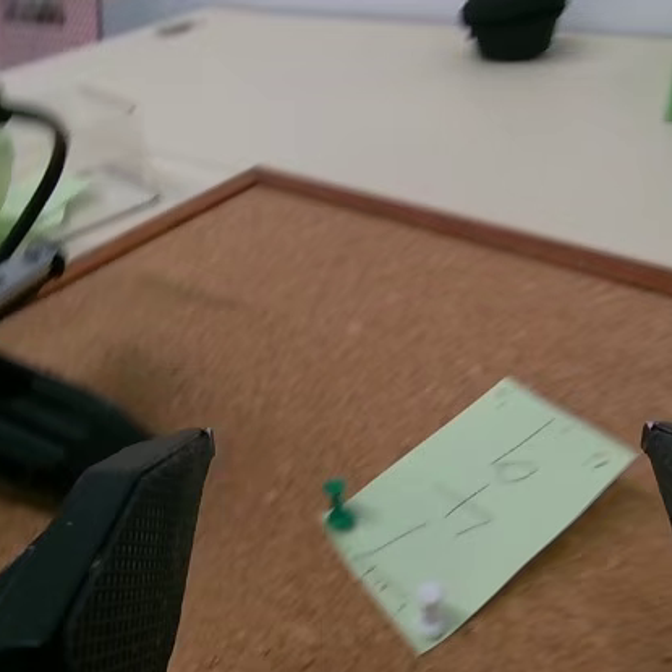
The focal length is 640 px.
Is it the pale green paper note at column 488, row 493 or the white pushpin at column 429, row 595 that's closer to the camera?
The white pushpin.
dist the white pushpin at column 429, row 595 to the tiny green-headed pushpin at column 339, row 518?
3.9 cm.
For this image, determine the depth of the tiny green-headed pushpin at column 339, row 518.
17.8 cm.
